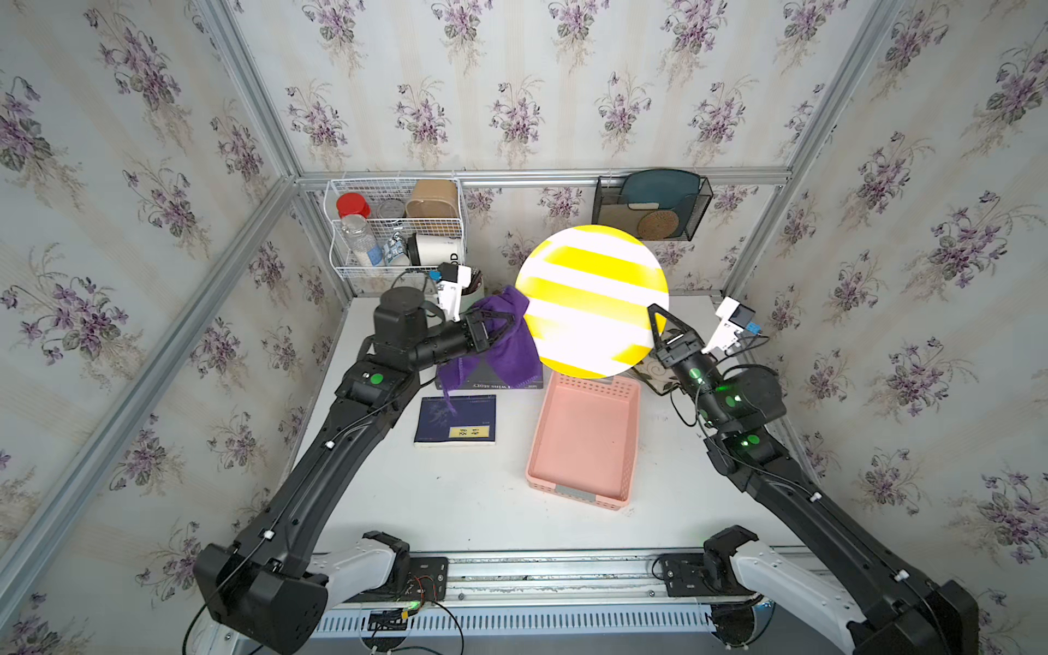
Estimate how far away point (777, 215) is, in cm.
103.5
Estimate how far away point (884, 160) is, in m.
0.755
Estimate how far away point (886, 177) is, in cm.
75.1
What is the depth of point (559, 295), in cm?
66.5
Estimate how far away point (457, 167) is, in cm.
97.3
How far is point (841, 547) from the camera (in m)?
0.445
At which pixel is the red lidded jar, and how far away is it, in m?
(348, 204), 0.937 m
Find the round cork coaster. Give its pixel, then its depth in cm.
(655, 224), 98.8 cm
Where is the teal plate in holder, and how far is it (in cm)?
(671, 189), 96.6 cm
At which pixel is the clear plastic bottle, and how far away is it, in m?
(358, 242), 0.933 m
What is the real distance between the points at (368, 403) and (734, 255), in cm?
110.9
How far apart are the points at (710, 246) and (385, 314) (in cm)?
99.5
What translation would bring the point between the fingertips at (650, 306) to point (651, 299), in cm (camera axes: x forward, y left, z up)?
-0.6, -0.1, 1.0
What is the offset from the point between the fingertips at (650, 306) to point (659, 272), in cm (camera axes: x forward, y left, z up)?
-0.9, -1.2, 5.4
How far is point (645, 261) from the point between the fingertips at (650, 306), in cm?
7.3
